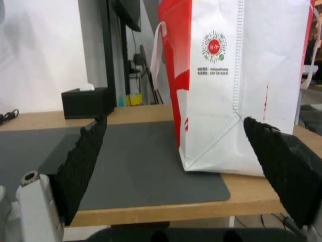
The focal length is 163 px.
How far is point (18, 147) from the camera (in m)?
0.510
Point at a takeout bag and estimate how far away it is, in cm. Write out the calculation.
Pixel: (221, 101)
Edge pixels: (169, 88), (300, 88)
Apparent size = 300 − 169 = 131 px
Actual size ≈ 25.3 cm
Depth = focal length × actual size ÷ apparent size = 163 × 25.3 ÷ 131 = 31.5 cm
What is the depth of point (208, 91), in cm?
30.8
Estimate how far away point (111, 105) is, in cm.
82.6
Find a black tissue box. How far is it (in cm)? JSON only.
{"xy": [86, 102], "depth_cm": 71.9}
